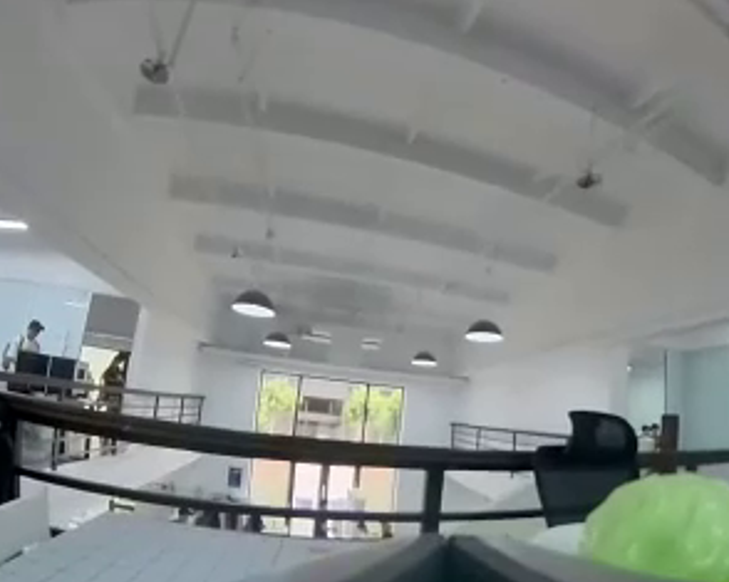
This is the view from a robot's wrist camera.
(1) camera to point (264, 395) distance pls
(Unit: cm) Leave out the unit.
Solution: 620.7
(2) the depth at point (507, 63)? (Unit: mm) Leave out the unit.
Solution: 2420
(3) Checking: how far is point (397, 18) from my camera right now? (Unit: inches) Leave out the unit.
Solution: 91.6
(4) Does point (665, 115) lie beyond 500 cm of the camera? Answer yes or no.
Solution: no
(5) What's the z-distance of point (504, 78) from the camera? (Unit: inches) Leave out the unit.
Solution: 98.1
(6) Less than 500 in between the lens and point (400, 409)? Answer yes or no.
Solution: yes
